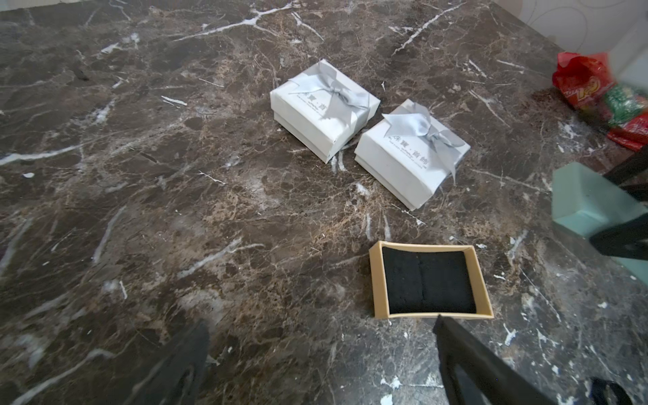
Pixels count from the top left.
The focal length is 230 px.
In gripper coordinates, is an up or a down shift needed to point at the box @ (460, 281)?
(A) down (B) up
A
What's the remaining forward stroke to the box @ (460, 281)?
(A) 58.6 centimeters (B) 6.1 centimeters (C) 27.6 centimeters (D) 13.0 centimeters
B
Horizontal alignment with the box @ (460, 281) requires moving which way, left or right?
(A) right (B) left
A
